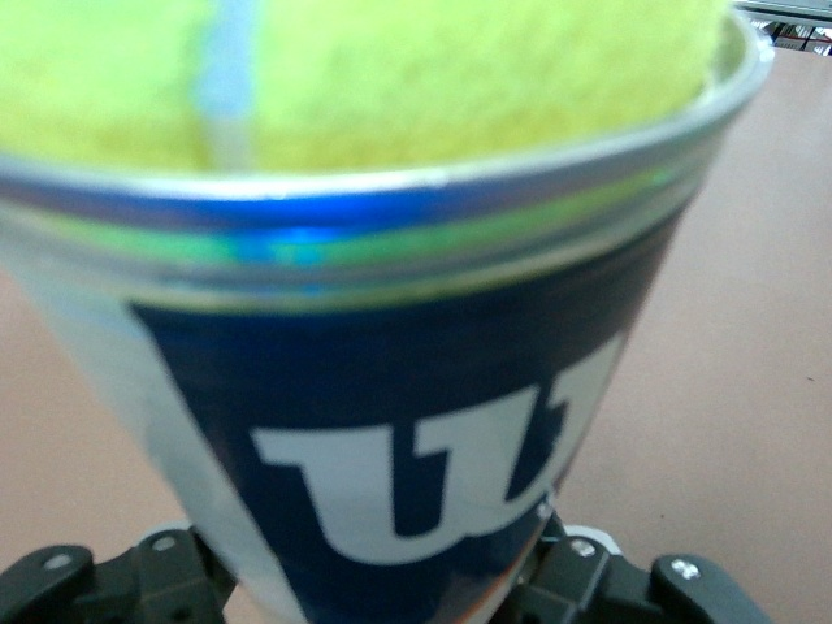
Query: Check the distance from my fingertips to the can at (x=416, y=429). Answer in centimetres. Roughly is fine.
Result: About 12 cm.
